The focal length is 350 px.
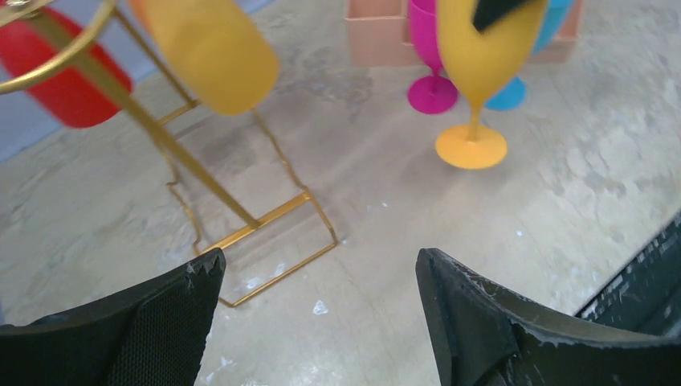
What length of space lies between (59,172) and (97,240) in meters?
0.159

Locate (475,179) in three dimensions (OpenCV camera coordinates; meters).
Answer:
(0.169, -0.022, 0.449)

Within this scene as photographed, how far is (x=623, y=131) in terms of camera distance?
451 mm

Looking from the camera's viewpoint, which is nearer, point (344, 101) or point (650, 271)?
point (650, 271)

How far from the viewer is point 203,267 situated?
0.410 ft

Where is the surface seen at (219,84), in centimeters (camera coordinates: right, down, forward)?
(-10.2, -9.1, 27.8)

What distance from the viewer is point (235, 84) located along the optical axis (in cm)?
28.4

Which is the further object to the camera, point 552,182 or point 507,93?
point 507,93

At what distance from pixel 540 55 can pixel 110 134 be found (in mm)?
688

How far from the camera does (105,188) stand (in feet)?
1.700

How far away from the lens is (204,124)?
1.800 ft

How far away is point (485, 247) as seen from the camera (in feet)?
1.345

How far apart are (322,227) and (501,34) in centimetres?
29.1

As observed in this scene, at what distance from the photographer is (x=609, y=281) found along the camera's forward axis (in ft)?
1.237

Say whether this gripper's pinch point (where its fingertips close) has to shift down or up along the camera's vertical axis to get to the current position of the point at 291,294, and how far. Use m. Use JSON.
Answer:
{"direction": "down", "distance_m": 0.093}

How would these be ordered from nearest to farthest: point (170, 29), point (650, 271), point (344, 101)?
1. point (170, 29)
2. point (650, 271)
3. point (344, 101)

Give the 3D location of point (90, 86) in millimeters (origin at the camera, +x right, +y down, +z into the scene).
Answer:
(-232, -100, 310)

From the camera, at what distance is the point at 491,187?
0.441 m

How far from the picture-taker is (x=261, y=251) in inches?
17.44

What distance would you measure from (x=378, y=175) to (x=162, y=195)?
314mm

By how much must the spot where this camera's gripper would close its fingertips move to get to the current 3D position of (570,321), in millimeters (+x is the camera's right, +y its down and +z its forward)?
(57, 2, -73)

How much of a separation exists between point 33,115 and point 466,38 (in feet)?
2.274

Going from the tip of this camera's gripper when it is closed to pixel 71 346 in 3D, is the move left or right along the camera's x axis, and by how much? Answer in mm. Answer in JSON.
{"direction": "left", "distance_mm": 44}

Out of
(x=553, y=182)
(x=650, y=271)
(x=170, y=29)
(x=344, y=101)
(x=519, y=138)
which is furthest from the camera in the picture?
(x=344, y=101)

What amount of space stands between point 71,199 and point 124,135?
125 millimetres

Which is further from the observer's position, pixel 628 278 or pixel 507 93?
pixel 507 93

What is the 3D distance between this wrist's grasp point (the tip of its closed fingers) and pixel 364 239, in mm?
287
